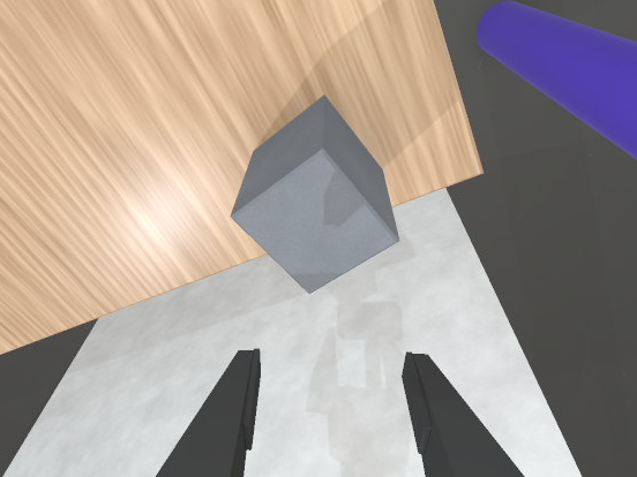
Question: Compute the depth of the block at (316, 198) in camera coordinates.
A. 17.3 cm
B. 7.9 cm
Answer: A. 17.3 cm

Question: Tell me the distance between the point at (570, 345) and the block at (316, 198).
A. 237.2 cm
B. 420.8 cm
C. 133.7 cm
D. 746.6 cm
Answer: C. 133.7 cm

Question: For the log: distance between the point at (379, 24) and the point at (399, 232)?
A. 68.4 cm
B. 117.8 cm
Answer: A. 68.4 cm

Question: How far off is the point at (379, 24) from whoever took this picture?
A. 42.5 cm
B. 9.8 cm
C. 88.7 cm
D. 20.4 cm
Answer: D. 20.4 cm

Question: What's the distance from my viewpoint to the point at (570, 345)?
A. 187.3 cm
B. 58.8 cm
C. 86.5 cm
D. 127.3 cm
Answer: D. 127.3 cm

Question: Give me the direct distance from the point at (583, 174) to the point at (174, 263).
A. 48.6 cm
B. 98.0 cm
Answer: B. 98.0 cm

